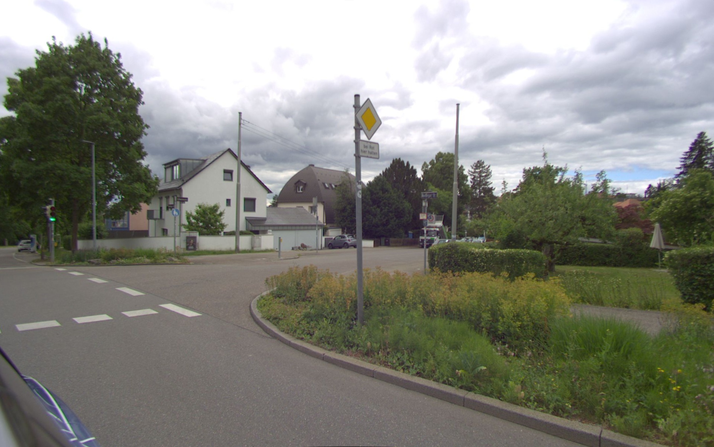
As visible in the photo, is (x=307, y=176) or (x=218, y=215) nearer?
(x=218, y=215)

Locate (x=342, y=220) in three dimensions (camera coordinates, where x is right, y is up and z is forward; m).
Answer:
(-1.11, 0.24, 47.17)

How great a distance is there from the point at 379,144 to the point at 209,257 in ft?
66.1

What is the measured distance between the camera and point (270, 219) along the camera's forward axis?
121 feet

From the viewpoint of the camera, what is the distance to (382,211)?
144 feet

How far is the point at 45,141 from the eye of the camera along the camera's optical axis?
24.1m

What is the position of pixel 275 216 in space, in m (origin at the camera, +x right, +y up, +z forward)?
(-7.82, 0.54, 38.05)

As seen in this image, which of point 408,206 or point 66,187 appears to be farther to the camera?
point 408,206

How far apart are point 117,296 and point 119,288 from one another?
1.36 metres

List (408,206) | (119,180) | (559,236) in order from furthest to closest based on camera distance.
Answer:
(408,206) > (119,180) > (559,236)

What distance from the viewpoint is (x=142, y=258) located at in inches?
707

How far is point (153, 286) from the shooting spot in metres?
10.5

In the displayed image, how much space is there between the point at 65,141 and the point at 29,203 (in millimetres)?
17579

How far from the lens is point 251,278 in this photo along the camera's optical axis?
12.6 meters

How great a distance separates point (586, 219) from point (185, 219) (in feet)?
95.8

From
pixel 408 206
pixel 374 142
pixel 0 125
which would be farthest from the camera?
pixel 408 206

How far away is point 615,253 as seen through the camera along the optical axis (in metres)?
20.0

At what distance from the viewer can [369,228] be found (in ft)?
148

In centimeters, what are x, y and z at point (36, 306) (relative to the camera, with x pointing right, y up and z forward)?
(-645, -166, 760)

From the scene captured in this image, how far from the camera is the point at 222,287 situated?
35.3 feet

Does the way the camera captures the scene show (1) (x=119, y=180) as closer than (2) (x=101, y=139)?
No

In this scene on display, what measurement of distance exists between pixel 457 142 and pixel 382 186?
24.8 meters

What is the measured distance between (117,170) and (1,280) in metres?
12.8
